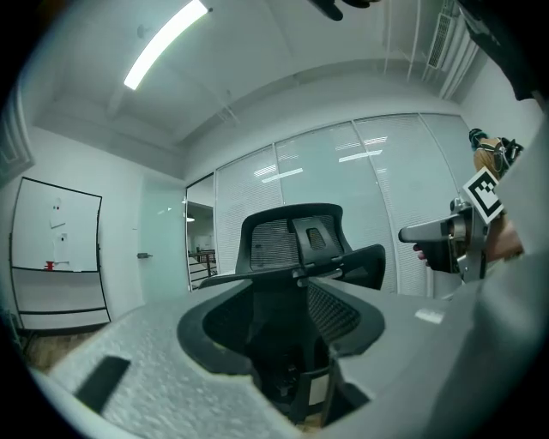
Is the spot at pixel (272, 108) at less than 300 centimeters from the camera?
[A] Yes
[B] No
[A]
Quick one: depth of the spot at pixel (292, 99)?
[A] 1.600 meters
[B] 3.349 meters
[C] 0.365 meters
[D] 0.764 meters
[A]
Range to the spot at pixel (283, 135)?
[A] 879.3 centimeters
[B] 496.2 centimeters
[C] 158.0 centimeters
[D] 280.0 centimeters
[C]
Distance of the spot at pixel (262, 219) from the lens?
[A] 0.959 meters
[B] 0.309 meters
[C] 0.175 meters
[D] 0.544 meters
[B]
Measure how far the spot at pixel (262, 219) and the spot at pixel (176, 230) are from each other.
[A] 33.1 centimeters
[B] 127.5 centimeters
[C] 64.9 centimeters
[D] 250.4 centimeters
[D]
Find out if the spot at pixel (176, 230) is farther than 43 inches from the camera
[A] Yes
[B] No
[A]
